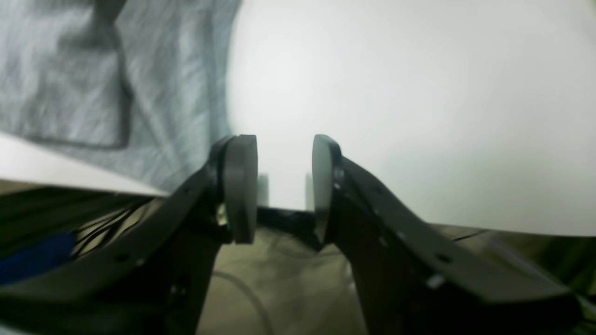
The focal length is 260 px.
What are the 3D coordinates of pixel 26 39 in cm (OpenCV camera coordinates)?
(-16.6, -7.9, 15.2)

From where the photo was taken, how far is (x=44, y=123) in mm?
162

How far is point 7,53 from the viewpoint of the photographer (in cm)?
15.5

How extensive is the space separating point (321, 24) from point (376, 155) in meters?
0.095

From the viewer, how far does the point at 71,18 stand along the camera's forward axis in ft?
0.486

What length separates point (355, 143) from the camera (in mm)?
178

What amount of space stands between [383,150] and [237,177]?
125 millimetres

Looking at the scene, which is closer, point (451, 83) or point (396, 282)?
point (396, 282)

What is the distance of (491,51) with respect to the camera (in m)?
0.174

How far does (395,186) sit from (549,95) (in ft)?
0.430

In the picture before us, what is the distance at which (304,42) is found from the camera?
0.167m

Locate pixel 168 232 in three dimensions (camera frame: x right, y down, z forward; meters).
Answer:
(-0.032, 0.016, 0.063)

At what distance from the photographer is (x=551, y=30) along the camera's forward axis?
0.176 meters

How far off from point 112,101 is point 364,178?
0.549 ft

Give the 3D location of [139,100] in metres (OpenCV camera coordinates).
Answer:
(-0.103, -0.044, 0.165)

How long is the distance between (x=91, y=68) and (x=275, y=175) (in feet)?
0.436

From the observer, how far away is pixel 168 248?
61mm

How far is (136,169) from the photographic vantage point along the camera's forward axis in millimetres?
171

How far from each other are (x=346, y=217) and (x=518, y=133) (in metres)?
0.182

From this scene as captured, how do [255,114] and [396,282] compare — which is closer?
[396,282]
